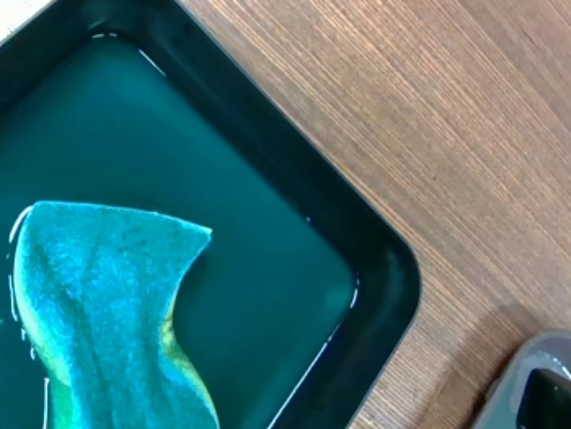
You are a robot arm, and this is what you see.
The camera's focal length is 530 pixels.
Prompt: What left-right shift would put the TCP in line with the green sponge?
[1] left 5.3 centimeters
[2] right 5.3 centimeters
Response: [1]

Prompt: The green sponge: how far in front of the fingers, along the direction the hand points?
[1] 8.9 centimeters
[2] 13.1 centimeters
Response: [1]

